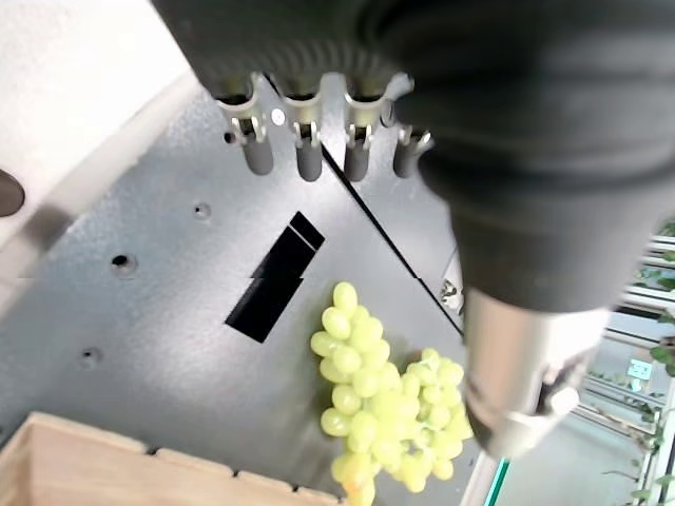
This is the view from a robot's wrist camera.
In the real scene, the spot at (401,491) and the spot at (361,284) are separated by 26.4 cm, point to point.
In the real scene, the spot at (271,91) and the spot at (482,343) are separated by 20.4 cm, point to point.
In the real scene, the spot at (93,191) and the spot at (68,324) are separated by 6.3 cm, point to point.
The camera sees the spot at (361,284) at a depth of 29.2 cm.
